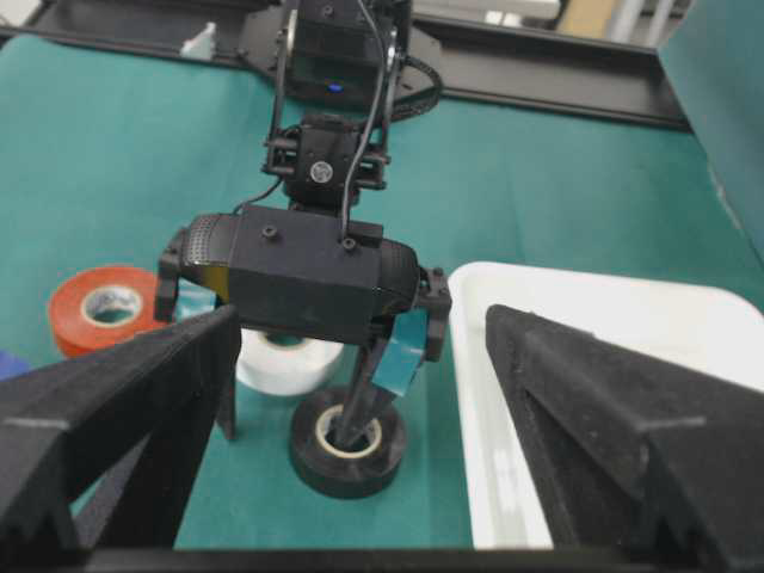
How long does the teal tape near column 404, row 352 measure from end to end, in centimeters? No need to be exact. 4 centimeters
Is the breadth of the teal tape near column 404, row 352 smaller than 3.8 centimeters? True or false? true
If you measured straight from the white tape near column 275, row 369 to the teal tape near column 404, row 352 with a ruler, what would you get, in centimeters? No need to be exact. 12 centimeters
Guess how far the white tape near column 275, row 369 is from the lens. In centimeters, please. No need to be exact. 44 centimeters
